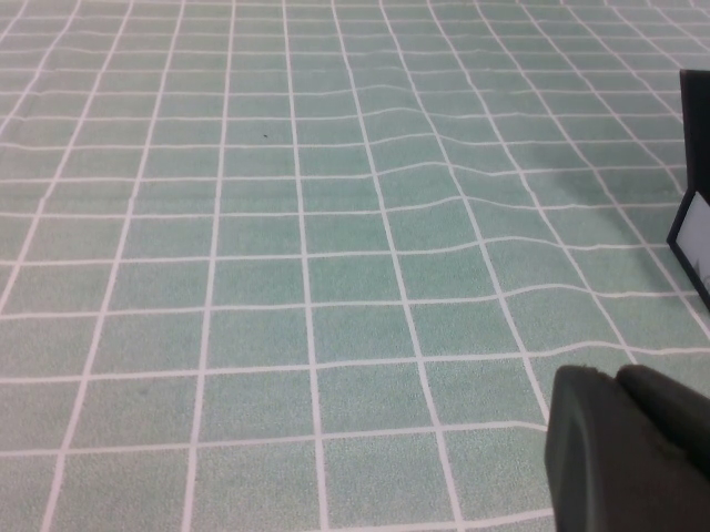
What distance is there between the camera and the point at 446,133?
45.8 cm

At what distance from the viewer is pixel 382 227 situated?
381 mm

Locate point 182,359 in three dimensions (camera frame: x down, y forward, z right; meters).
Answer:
(0.039, 0.309, -0.077)

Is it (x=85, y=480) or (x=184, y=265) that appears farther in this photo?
(x=184, y=265)

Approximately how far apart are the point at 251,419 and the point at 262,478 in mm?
29

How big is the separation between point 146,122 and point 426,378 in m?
0.287

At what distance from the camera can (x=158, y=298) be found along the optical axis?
0.339 m

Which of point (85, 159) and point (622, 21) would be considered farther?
point (622, 21)

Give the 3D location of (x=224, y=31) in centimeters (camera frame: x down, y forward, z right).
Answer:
(-21.0, 58.1, -10.9)

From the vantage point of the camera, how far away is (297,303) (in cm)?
33.6

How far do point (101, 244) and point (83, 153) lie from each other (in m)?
0.100

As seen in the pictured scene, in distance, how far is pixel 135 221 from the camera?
1.266 feet

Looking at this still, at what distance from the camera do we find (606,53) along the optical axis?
56.6 centimetres

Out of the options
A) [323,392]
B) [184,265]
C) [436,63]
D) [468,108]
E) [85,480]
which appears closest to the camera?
[85,480]

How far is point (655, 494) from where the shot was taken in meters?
0.075

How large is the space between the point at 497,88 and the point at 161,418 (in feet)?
1.175

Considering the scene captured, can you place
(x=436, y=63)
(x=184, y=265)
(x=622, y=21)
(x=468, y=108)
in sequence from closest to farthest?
(x=184, y=265) → (x=468, y=108) → (x=436, y=63) → (x=622, y=21)

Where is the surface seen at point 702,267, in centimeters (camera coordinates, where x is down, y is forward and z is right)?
(-0.4, 33.8, 17.6)

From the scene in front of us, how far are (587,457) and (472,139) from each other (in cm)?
38.9

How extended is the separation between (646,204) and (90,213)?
324mm

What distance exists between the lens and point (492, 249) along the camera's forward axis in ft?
1.197

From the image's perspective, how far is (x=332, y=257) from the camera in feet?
1.186

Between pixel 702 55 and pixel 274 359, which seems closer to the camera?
pixel 274 359
